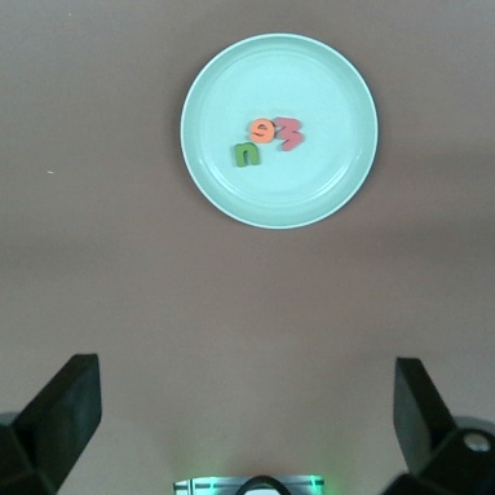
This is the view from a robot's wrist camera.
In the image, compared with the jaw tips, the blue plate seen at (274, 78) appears higher.
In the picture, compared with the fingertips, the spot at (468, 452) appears lower.
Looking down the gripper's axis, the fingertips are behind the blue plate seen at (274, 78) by 36.0 centimetres.
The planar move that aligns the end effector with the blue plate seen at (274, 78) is 0.4 centimetres to the right and 12.9 centimetres up.
